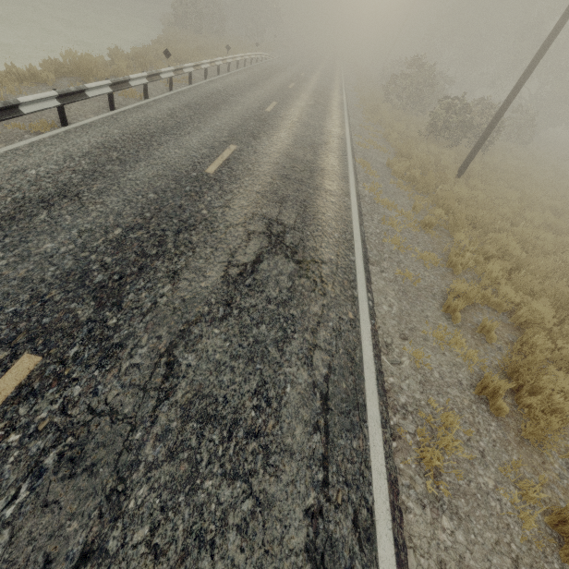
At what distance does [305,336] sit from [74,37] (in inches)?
963

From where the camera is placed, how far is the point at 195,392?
3.07 metres

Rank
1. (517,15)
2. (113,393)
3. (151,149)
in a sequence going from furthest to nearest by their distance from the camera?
1. (517,15)
2. (151,149)
3. (113,393)

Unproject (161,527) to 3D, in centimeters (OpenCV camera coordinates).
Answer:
(-94, 185, 225)

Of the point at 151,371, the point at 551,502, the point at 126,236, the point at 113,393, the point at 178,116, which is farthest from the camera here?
the point at 178,116

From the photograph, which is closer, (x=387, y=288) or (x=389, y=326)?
(x=389, y=326)

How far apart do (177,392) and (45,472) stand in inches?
43.7

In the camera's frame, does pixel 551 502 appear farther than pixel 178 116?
No

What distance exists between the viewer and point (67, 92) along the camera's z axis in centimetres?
676

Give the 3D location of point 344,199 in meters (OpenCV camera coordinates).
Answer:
(1.58, -2.24, 7.81)

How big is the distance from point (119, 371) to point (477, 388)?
4611 millimetres

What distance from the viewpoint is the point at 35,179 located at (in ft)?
17.1

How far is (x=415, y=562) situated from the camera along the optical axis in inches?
103

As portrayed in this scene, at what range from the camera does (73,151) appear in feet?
20.6

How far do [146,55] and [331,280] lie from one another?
1732 centimetres

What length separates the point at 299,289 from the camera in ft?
15.4

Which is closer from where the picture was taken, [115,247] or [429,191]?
[115,247]

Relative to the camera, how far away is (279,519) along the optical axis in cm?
249

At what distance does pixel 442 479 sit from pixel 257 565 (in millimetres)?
2207

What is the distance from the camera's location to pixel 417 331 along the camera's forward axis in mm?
4953
